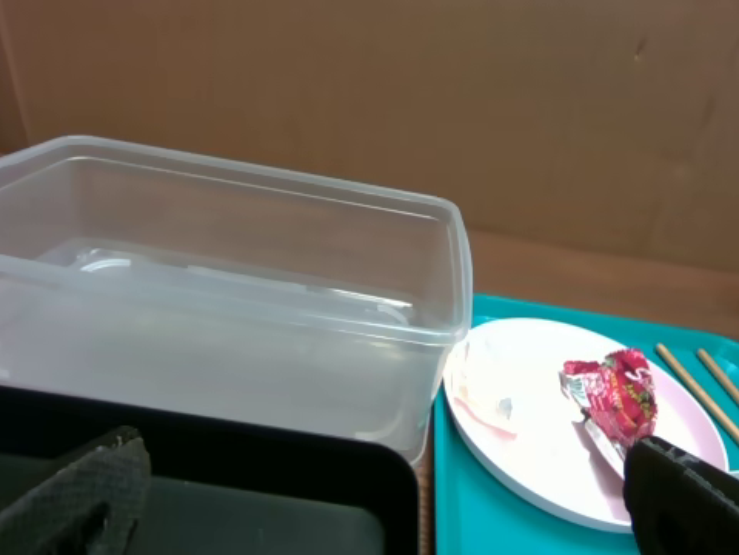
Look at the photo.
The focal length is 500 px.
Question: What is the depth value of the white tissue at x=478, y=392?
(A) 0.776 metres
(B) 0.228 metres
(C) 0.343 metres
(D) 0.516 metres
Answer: (C) 0.343 metres

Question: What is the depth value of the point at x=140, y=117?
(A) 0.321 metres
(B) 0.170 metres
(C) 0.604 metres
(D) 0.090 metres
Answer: (C) 0.604 metres

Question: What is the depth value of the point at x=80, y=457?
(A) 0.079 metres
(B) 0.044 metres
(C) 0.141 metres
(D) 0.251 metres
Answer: (A) 0.079 metres

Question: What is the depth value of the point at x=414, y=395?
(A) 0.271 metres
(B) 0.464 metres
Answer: (A) 0.271 metres

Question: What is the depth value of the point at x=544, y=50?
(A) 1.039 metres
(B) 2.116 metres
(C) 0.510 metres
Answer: (C) 0.510 metres

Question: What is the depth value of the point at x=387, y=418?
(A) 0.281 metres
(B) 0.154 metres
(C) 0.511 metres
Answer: (A) 0.281 metres

